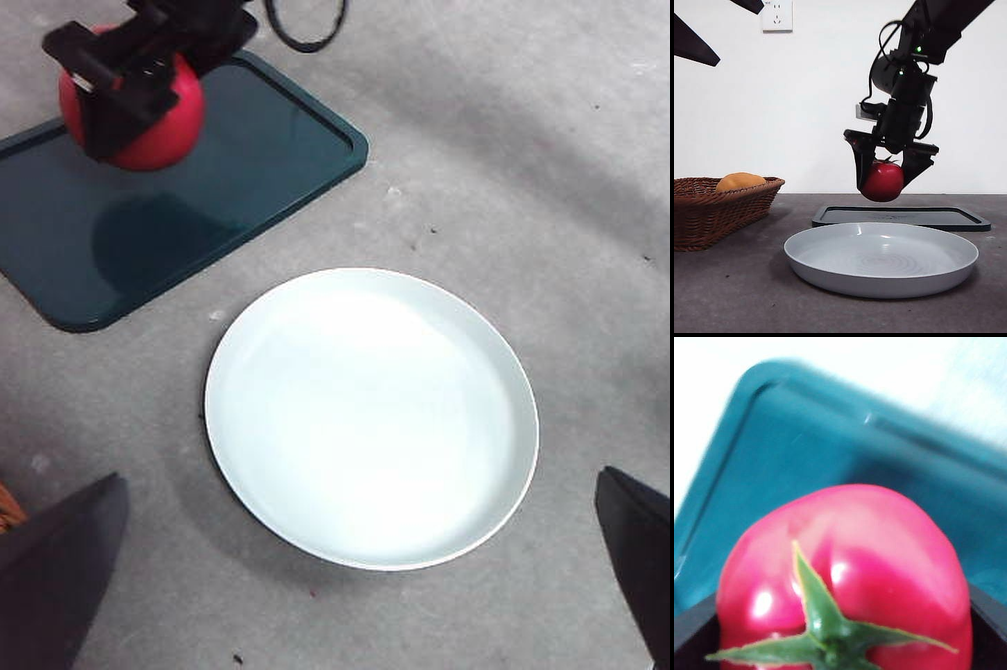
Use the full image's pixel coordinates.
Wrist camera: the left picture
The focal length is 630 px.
left/right shift for the tray at <33, 239> (centimetres; use signs: + is right): -20.4
the tray at <33, 239> depth (from camera) (centimetres): 39.0
